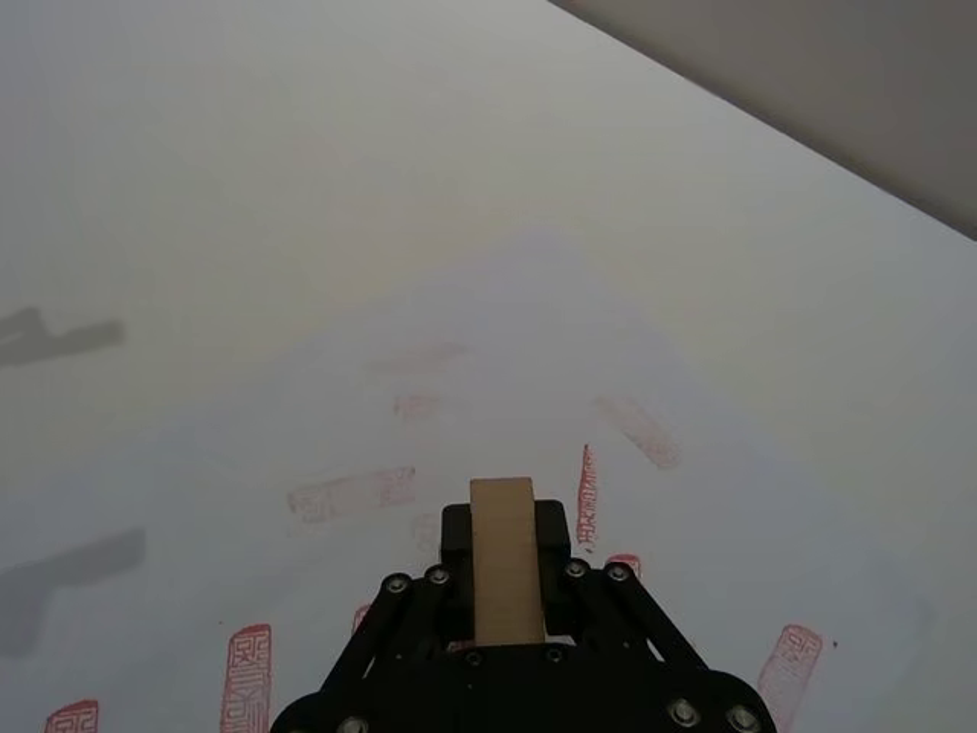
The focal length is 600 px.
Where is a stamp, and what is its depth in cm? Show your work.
Location: (246, 703)
Edges: (226, 676), (270, 679)
Size in the image = sqrt((270 - 226)^2 + (679 - 676)^2) = 44 px
Physical size: about 1.3 cm
Depth = focal length * physical size / size in the image = 600 * 1.3 / 44 = 17.7 cm
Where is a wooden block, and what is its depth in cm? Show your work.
Location: (504, 504)
Edges: (474, 562), (536, 560)
Size in the image = sqrt((536 - 474)^2 + (562 - 560)^2) = 62 px
Physical size: about 1.6 cm
Depth = focal length * physical size / size in the image = 600 * 1.6 / 62 = 15.5 cm
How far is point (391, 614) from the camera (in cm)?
13.3
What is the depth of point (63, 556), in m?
0.186
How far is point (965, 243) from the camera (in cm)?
28.7
